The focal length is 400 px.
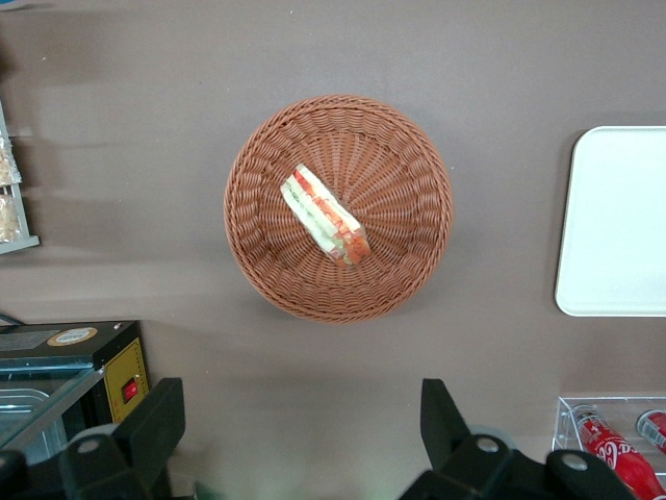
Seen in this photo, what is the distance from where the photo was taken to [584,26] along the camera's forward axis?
1.652 ft

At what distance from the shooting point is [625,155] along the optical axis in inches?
21.12

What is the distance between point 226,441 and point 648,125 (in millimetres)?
771

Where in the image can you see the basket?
(405, 250)

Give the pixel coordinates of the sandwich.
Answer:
(323, 213)

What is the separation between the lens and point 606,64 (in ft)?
1.68

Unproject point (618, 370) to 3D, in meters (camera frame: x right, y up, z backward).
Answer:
(0.430, -0.174, -0.610)

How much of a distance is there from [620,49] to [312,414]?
0.66 meters

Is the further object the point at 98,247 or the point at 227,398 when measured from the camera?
the point at 227,398

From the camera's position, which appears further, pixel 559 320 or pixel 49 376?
pixel 559 320

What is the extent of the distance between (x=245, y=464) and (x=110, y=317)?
1.061 feet

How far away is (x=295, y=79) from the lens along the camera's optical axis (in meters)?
0.53

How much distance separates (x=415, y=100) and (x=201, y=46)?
11.36 inches

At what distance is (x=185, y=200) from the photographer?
1.872 feet

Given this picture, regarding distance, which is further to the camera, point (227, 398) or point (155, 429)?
point (227, 398)

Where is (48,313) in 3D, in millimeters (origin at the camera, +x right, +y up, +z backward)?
(-442, -88, -617)

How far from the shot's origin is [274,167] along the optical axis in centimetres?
54.3

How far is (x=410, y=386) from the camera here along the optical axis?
62.8 centimetres

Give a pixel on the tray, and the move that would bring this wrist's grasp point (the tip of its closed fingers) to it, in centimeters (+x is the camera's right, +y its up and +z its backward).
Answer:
[616, 224], offset (40.3, 9.6, -39.5)

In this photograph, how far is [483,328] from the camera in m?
0.60
